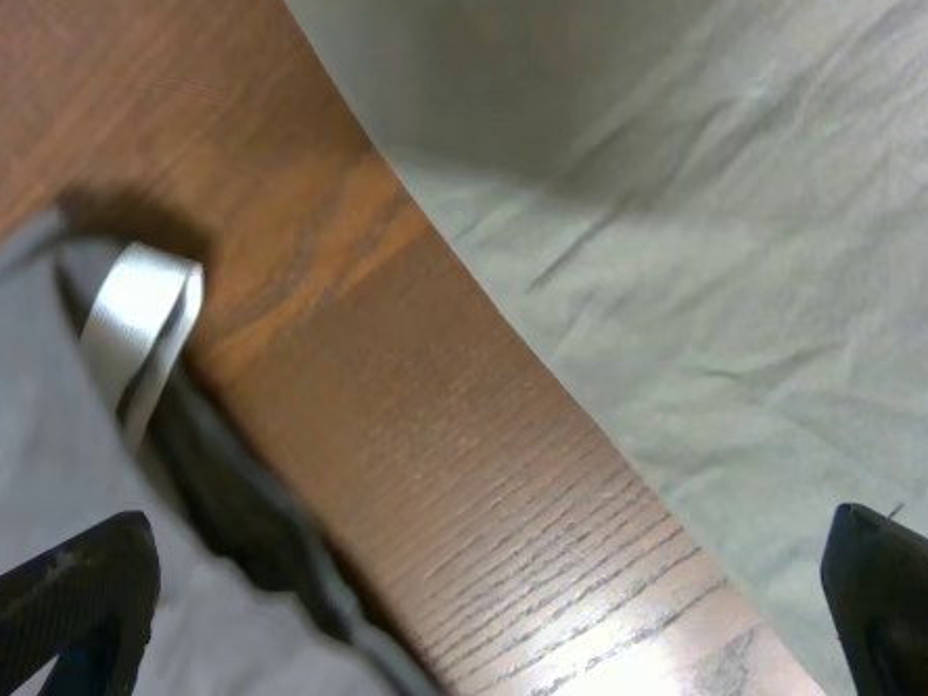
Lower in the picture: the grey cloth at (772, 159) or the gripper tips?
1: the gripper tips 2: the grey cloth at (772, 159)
1
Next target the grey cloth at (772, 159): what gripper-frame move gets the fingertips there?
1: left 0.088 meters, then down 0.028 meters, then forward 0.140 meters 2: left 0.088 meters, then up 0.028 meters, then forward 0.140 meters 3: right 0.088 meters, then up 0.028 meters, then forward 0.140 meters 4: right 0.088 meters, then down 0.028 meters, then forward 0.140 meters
3
